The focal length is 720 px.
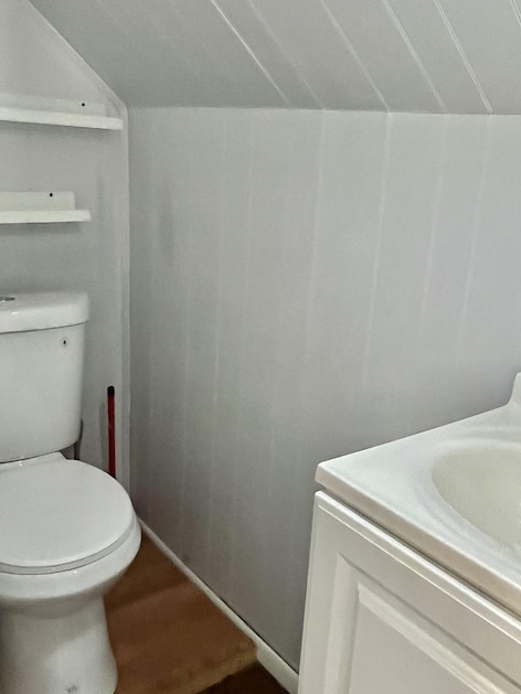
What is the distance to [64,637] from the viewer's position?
164cm

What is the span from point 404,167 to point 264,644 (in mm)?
1261

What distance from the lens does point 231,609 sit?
2012 millimetres

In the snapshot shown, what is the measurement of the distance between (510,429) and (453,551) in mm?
382

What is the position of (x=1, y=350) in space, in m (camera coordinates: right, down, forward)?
(-0.64, 0.01, 1.81)

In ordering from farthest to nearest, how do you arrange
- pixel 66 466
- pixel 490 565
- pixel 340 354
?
pixel 66 466 > pixel 340 354 > pixel 490 565

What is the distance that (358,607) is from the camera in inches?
39.7

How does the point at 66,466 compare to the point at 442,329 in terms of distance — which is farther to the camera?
the point at 66,466

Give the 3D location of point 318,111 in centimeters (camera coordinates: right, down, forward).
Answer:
(12, -49, 150)

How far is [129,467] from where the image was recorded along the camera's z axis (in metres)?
2.46

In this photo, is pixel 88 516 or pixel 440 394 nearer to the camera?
pixel 440 394

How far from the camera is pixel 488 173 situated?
1220mm

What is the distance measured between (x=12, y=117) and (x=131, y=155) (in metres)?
0.41

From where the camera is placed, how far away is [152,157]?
205 cm

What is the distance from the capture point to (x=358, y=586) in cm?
100

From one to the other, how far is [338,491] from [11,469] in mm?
1119

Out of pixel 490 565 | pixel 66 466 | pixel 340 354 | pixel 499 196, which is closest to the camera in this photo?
pixel 490 565

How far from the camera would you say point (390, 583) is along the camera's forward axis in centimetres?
93

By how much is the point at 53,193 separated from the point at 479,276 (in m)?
1.28

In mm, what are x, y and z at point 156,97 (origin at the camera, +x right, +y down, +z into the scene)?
(-278, -666, 1934)

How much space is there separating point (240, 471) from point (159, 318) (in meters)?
0.54

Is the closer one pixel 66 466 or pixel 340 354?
pixel 340 354

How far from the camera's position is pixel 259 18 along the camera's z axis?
4.50 feet
